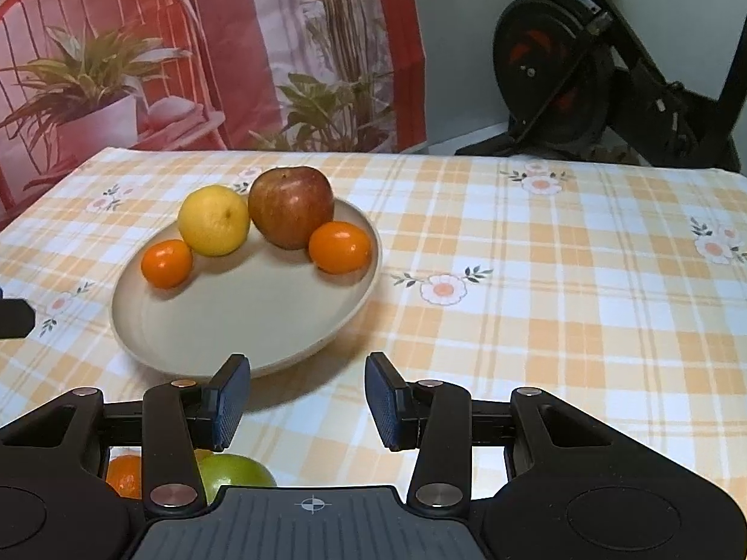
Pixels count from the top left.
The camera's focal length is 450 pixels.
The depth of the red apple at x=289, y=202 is 0.32 m.
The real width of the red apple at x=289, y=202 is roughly 0.06 m.
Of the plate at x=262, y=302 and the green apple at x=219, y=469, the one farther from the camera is the plate.
